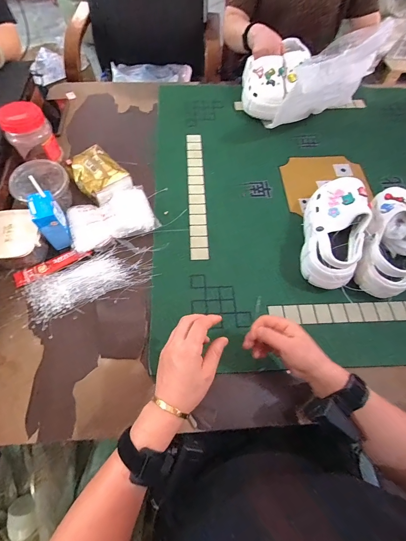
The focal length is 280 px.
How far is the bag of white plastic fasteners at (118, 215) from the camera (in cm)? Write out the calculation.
Edge pixels: (70, 233), (151, 207)
Real size ≈ 18.6 cm
Size in pixels = √((151 - 70)² + (233 - 207)²) = 85 px
Distance = focal length × real size / size in pixels = 280 × 18.6 / 85 = 61.3 cm
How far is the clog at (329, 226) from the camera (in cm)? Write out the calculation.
Edge pixels: (347, 176), (318, 287)
Real size ≈ 23.9 cm
Size in pixels = √((347 - 318)² + (287 - 176)²) = 115 px
Distance = focal length × real size / size in pixels = 280 × 23.9 / 115 = 58.2 cm
